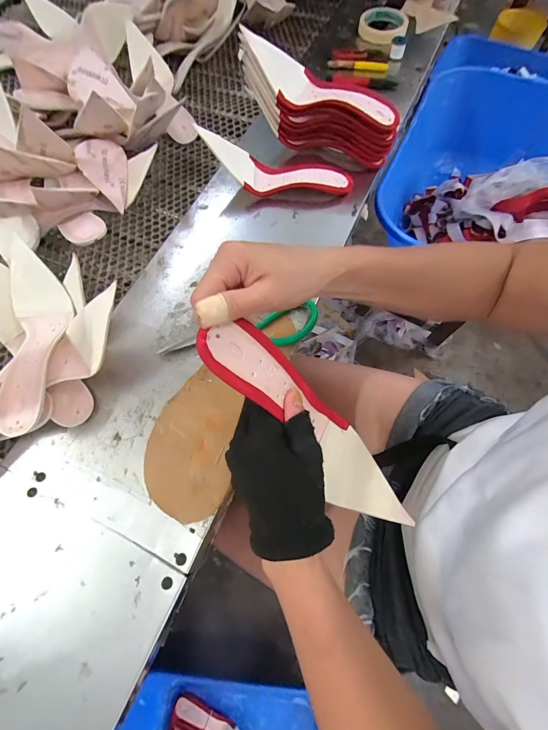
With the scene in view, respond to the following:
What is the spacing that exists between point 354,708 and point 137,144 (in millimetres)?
720

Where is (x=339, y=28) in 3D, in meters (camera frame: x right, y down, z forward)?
(0.136, -0.700, 0.615)

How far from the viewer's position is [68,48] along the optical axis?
0.56 m

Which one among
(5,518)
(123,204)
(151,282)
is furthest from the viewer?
(123,204)

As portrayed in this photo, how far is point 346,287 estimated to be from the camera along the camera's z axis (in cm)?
25.0

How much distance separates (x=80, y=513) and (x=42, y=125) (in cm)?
46.0

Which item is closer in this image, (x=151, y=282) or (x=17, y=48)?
(x=151, y=282)

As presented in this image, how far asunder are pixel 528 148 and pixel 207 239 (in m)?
1.30

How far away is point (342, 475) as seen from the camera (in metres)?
0.26

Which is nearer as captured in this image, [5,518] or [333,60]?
[5,518]

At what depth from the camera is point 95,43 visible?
0.57 m

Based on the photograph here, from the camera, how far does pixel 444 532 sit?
0.27m

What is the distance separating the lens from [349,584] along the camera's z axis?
373 millimetres

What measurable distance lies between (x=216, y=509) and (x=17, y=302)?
337 millimetres

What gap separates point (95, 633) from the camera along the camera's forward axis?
0.27 m

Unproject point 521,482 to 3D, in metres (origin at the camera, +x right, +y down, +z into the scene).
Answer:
(0.166, 0.079, 0.198)

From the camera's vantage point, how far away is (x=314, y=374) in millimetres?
477

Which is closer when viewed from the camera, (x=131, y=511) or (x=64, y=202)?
(x=131, y=511)

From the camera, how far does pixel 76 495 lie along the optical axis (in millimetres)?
310

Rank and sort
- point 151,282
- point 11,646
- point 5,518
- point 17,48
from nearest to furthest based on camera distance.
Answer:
point 11,646 → point 5,518 → point 151,282 → point 17,48

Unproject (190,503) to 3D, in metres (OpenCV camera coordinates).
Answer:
(-0.087, 0.143, 0.306)

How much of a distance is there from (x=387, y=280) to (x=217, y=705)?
1.11m

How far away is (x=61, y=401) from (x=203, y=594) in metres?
0.83
